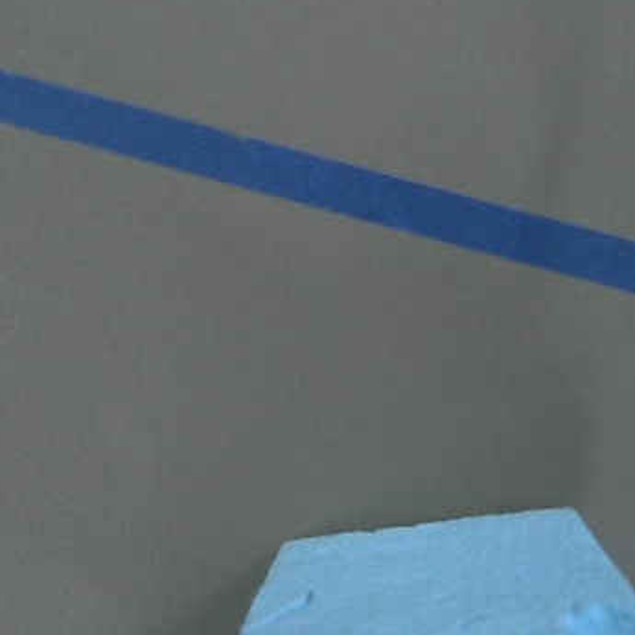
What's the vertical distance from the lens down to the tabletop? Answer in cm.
18.4 centimetres
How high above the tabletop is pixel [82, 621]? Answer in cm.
0.0 centimetres
